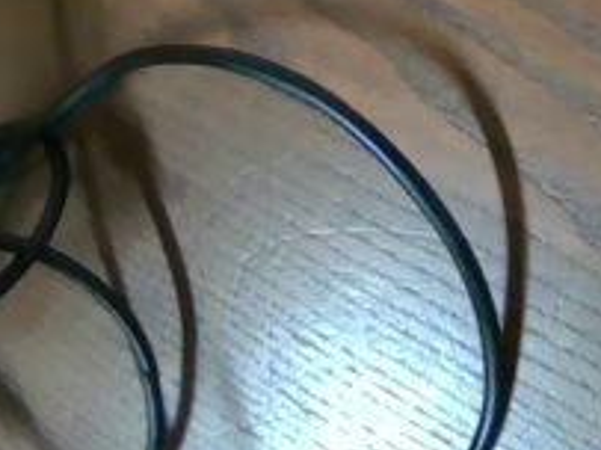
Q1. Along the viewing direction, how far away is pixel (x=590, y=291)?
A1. About 20.5 centimeters.

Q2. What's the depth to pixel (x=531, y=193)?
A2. Its depth is about 20.8 centimeters.

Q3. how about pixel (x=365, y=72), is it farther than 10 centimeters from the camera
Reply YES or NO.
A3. YES

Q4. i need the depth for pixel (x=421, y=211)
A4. Pixel (x=421, y=211) sits about 22.0 centimeters away.

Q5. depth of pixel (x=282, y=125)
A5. Somewhere near 23.2 centimeters.

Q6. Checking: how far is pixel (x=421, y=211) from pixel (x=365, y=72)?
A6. Roughly 3.4 centimeters.

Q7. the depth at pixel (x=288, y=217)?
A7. Pixel (x=288, y=217) sits about 23.5 centimeters away.

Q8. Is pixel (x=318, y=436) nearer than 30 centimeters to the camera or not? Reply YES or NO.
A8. YES

